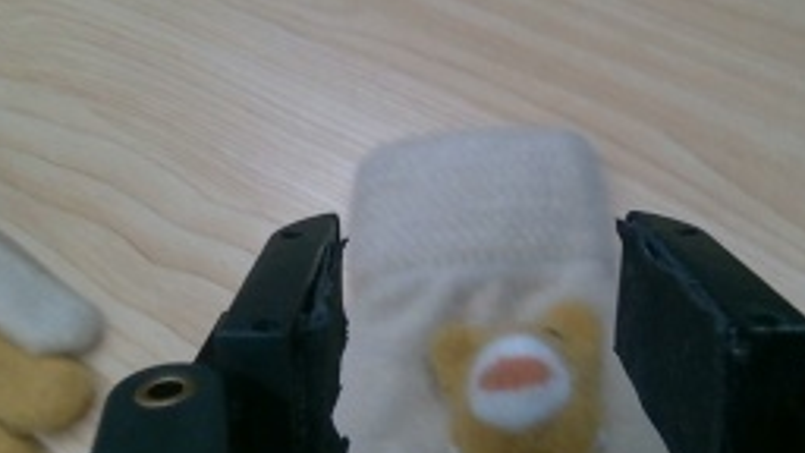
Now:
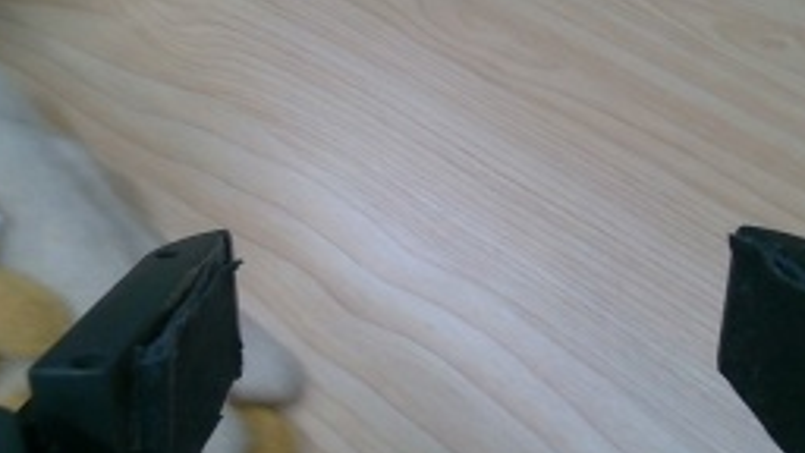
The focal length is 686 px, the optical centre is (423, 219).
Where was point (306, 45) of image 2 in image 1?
[125, 22]
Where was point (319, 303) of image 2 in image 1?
[123, 257]
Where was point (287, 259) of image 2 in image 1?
[96, 221]
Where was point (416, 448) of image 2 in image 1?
hidden
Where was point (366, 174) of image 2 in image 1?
[173, 134]
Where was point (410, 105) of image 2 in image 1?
[219, 65]
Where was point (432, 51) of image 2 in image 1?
[243, 12]
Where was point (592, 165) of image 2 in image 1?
[384, 97]
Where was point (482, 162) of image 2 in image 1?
[282, 108]
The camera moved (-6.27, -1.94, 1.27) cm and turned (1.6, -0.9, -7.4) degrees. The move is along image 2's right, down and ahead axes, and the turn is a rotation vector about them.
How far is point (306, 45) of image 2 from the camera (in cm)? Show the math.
Match in image 1: (125, 22)
Lens distortion: small
With the camera's turn undone = (125, 22) rotated by (-1.6, 0.9, 7.4) degrees = (166, 8)
Shift in x = 166 - 306 = -140 px
Pixels from centre = 166 - 423 = -257 px
Depth = (focal length · move right - pixels from centre · move ahead) / shift = (686 · (-6.27) - (-257) · 1.27) / (-140) = (-4301.22 - (-326.39)) / (-140) = -3974.83 / (-140) = 28.4 cm
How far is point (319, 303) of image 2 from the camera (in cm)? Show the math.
Match in image 1: (123, 257)
Lens distortion: small
With the camera's turn undone = (123, 257) rotated by (-1.6, 0.9, 7.4) degrees = (132, 238)
Shift in x = 132 - 319 = -187 px
Pixels from centre = 132 - 423 = -291 px
Depth = (focal length · move right - pixels from centre · move ahead) / shift = (686 · (-6.27) - (-291) · 1.27) / (-187) = (-4301.22 - (-369.57)) / (-187) = -3931.65 / (-187) = 21.0 cm
